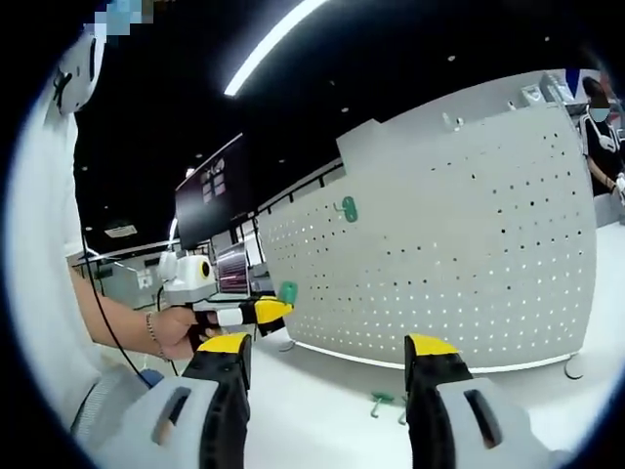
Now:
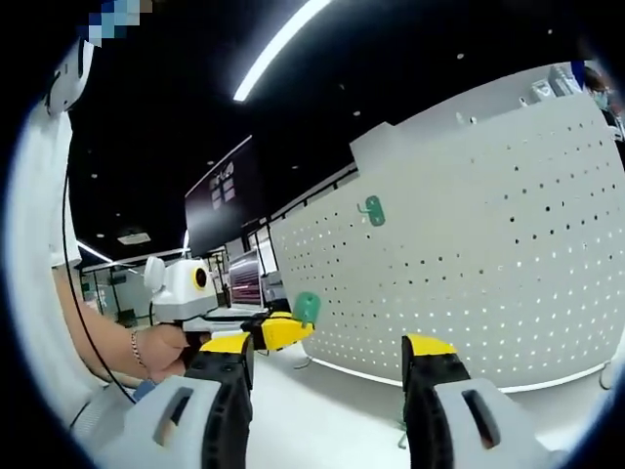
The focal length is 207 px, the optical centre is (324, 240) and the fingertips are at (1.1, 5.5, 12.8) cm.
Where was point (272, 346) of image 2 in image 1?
[262, 321]
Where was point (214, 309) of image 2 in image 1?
[214, 294]
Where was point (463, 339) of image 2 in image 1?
[441, 320]
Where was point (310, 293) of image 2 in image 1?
[293, 281]
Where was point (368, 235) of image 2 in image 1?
[344, 230]
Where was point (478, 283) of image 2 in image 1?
[454, 270]
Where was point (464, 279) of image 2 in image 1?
[441, 267]
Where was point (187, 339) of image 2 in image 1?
[195, 317]
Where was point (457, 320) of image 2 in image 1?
[434, 303]
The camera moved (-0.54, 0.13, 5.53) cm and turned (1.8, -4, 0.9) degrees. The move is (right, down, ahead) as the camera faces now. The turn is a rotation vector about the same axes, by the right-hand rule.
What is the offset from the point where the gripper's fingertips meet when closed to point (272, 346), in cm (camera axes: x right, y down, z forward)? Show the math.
Same point in image 1: (262, 321)
Lens distortion: too large to triangulate
Estimated depth ≈ 17.0 cm
Right of the camera ≈ -4.7 cm
Down from the camera ≈ 9.9 cm
Offset = (right, down, depth) - fingertips = (-4.7, 9.9, 17.0) - (1.1, 5.5, 12.8) = (-5.8, 4.4, 4.2) cm
Between the fingers? no
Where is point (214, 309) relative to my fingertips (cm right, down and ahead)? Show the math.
Same point in image 1: (214, 294)
Lens distortion: noticeable, but triangulation still works here
Without the rotation = (214, 294) rotated by (-1.8, 4, -0.9) degrees = (232, 301)
Disparity in x = 232 - 214 = 18 px
Pixels from centre = 232 - 324 = -92 px
Depth = (focal length × move right - pixels from centre × move ahead) / disparity = (207 × (-0.54) - (-92) × 5.53) / 18 = (-111.78 - (-508.76)) / 18 = 396.98 / 18 = 22.1 cm
Right of the camera ≈ -13.6 cm
Down from the camera ≈ 8.6 cm
Offset = (right, down, depth) - fingertips = (-13.6, 8.6, 22.1) - (1.1, 5.5, 12.8) = (-14.7, 3.1, 9.3) cm
Between the fingers? no
